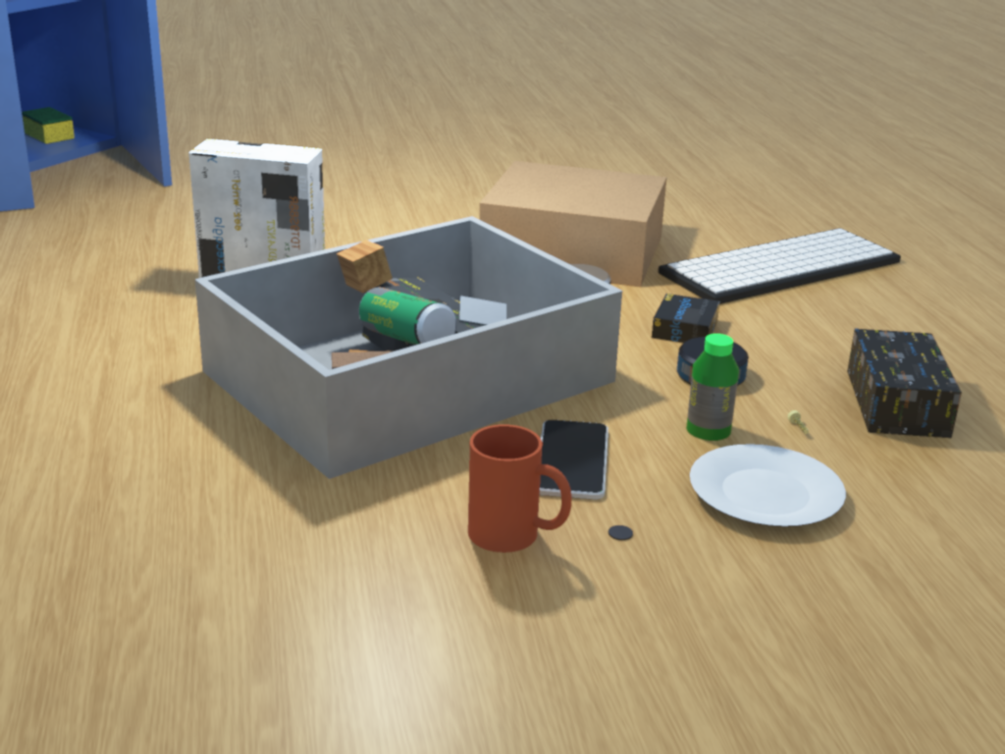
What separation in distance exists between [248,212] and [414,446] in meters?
0.473

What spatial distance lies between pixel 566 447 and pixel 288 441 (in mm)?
304

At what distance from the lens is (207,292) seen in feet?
4.846

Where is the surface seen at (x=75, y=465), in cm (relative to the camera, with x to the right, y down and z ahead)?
(-44.9, 9.3, 135.0)

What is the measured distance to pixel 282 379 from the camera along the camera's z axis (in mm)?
1373

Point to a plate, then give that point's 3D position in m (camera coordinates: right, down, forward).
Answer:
(767,484), at (0.280, 0.113, 1.353)

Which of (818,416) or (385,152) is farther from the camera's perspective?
(385,152)

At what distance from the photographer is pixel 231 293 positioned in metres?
1.523

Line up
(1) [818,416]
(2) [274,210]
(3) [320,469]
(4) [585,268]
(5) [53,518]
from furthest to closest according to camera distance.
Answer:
(4) [585,268]
(2) [274,210]
(1) [818,416]
(3) [320,469]
(5) [53,518]

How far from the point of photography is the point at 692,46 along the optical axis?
322.1 cm

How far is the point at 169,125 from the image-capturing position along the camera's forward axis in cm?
246.8

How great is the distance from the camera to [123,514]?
1.271m

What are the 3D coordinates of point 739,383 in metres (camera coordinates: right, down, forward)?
(0.287, 0.008, 1.556)

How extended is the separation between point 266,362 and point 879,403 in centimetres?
68.6

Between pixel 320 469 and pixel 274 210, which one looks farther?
pixel 274 210

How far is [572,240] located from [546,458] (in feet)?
1.736

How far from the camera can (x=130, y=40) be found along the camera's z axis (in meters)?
2.140

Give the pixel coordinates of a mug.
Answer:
[509,489]

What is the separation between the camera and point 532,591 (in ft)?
3.871
